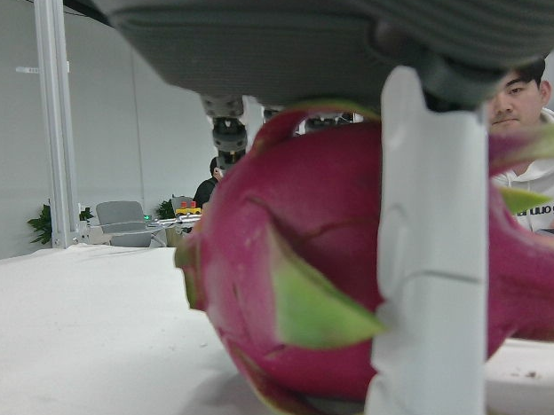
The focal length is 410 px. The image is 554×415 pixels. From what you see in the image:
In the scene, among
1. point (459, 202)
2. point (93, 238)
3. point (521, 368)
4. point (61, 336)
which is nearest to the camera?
point (459, 202)

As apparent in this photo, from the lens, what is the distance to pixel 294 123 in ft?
0.333

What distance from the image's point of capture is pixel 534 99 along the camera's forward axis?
40.54 inches

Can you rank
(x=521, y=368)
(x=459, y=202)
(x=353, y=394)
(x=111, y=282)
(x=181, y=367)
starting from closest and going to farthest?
(x=459, y=202) → (x=353, y=394) → (x=521, y=368) → (x=181, y=367) → (x=111, y=282)

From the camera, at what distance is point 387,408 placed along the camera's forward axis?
6.9cm

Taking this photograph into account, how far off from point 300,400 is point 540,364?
4.48 inches

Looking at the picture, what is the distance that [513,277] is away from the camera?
9.1 centimetres

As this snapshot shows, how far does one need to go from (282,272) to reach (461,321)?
3.8cm

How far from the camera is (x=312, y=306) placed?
85 mm

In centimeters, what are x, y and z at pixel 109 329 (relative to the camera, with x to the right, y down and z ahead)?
(-10.3, 7.5, 25.3)

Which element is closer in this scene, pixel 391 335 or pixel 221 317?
pixel 391 335

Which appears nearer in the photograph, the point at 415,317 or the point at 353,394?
the point at 415,317

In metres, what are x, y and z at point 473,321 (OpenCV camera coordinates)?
(0.030, 0.018, 0.063)

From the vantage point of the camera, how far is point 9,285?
40.0 centimetres

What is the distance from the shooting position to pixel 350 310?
0.079 metres

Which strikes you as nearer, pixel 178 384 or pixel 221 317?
pixel 221 317

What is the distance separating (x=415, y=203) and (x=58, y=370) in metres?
0.200

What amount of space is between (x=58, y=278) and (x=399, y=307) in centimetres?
43.5

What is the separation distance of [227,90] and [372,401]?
0.244ft

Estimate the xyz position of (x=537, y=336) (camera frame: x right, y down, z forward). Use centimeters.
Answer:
(6.2, 3.1, 9.7)

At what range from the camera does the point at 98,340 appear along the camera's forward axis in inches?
9.24

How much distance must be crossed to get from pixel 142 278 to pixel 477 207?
37.7 cm

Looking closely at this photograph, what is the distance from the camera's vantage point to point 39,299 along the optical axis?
34.0cm
